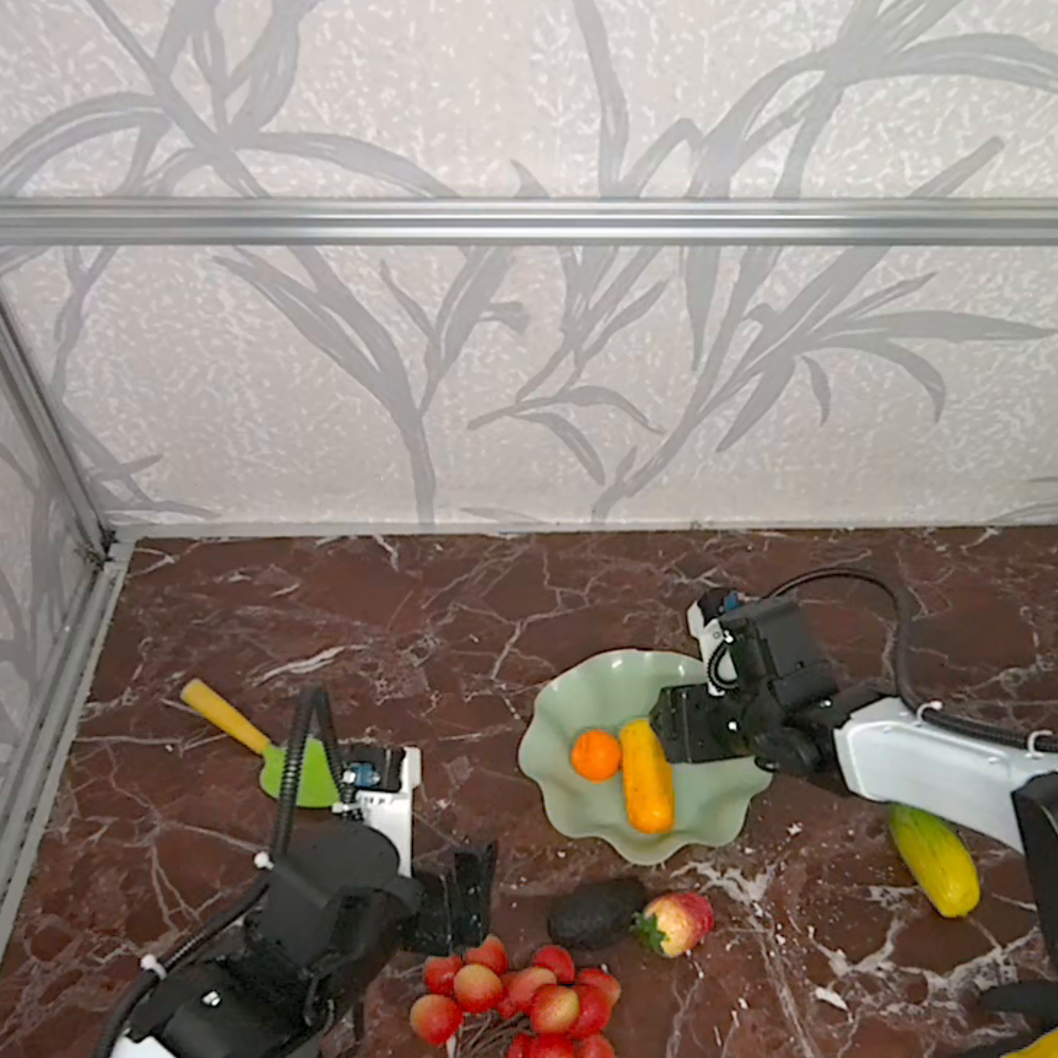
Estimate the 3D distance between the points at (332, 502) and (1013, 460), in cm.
79.0
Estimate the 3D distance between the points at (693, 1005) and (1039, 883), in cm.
40.8
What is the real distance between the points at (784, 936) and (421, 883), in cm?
37.9
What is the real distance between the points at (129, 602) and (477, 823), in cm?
48.5
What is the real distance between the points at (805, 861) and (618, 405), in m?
0.512
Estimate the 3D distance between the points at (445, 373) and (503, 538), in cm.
21.2
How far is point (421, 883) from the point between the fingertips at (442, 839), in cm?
10.9
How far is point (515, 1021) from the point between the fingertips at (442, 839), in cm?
15.9
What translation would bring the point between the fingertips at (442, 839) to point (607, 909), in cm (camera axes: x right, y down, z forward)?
13.0, 7.6, 8.5
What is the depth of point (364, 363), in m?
1.104
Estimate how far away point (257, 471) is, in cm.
121.8
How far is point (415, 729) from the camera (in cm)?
107.2
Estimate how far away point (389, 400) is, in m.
1.143
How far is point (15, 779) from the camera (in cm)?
108.6
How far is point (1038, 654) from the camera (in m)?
1.135
